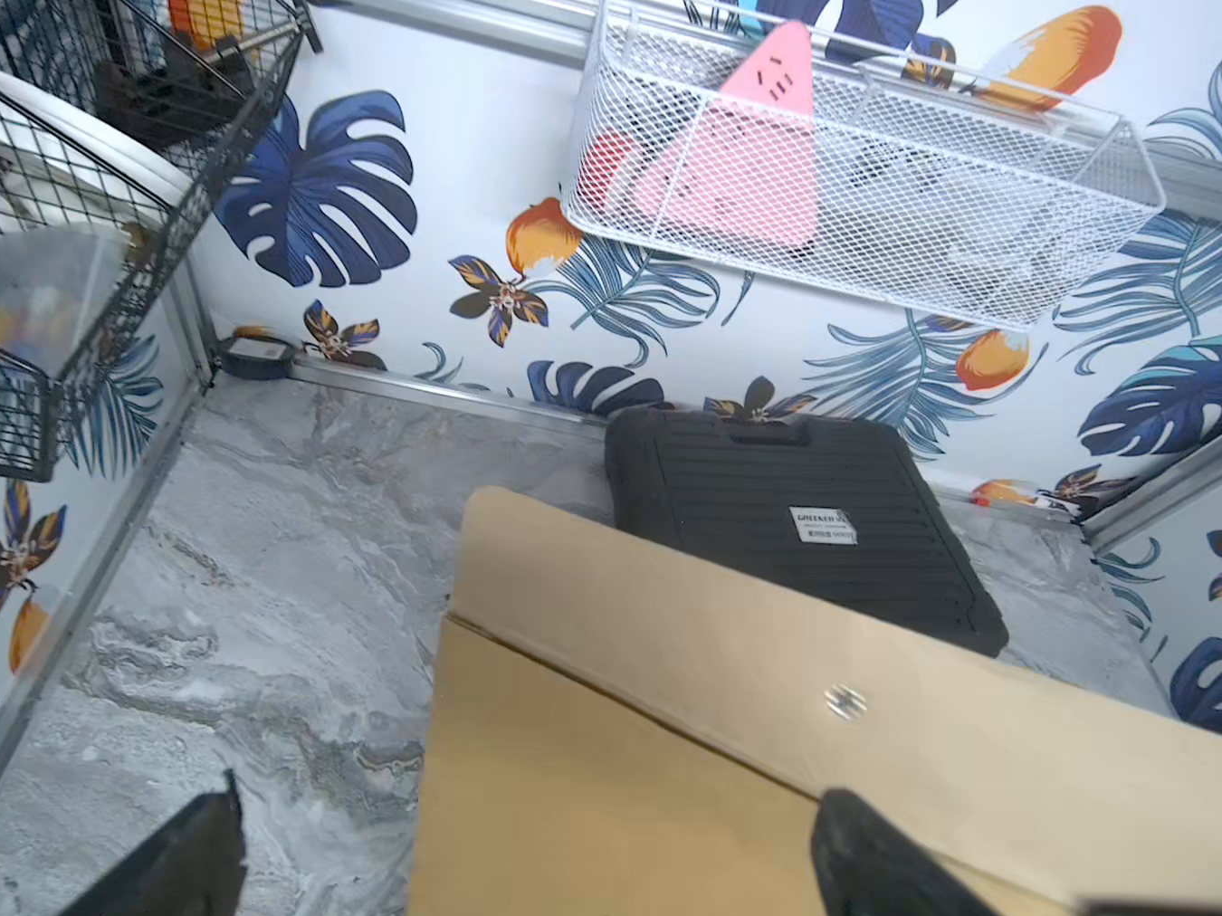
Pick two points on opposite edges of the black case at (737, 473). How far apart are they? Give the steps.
Physical size ≈ 39.0 cm
Opposite edges: (608, 429), (964, 550)
Size in the image = √((964 - 608)² + (550 - 429)²) = 376 px
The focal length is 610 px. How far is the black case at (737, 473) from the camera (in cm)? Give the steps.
Distance = focal length · physical size / size in the image = 610 · 39.0 / 376 = 63.3 cm
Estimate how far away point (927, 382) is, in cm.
67.8
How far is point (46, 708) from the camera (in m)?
0.471
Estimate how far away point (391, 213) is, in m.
0.590
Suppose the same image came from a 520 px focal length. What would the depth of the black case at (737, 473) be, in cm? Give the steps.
Distance = focal length · physical size / size in the image = 520 · 39.0 / 376 = 53.9 cm
